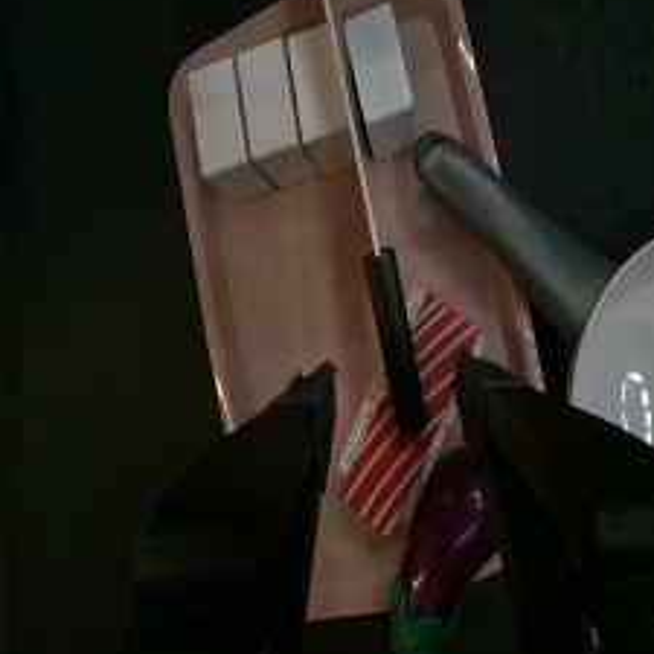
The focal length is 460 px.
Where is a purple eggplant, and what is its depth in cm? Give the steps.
Pixel: (454, 533)
Edge pixels: (404, 551), (468, 578)
Apparent size = sqrt((468 - 404)^2 + (578 - 551)^2) = 69 px
Actual size ≈ 2.6 cm
Distance = focal length * actual size / apparent size = 460 * 2.6 / 69 = 17.3 cm
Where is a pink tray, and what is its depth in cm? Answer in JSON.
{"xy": [283, 292], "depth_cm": 22.7}
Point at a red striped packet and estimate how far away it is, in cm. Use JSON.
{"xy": [385, 469], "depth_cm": 18.6}
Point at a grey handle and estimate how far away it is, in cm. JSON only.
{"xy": [565, 277], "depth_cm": 18.3}
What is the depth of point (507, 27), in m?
0.214
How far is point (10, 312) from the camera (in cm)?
24.9
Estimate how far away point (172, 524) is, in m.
0.073
